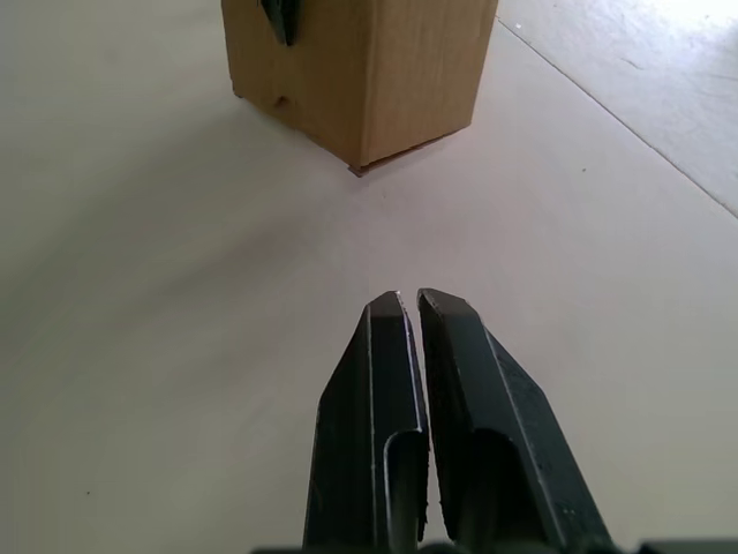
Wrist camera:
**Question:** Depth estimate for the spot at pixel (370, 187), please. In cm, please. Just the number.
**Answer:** 20.0

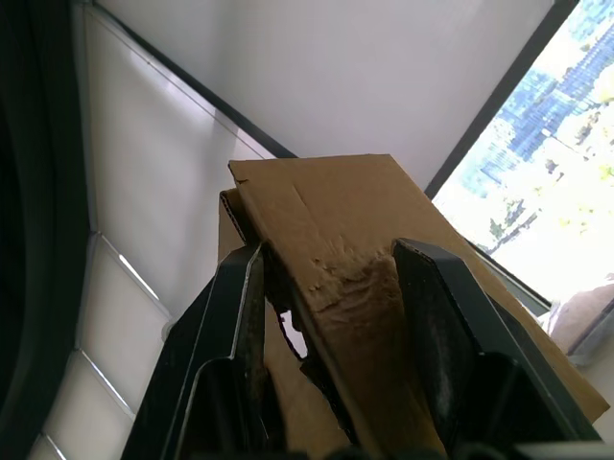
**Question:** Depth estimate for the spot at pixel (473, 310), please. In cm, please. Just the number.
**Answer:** 6.8

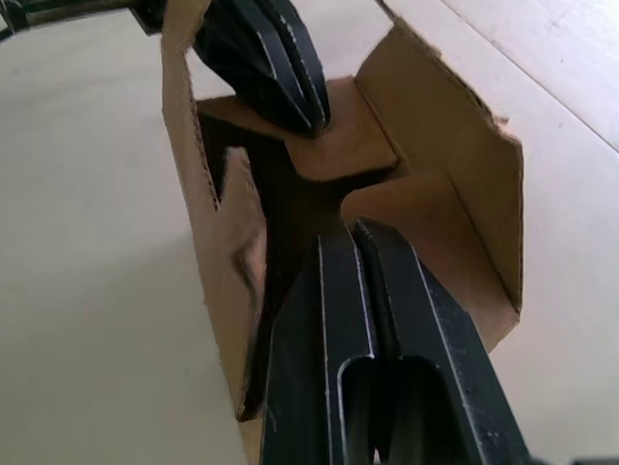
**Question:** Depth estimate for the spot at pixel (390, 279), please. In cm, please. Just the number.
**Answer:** 7.1

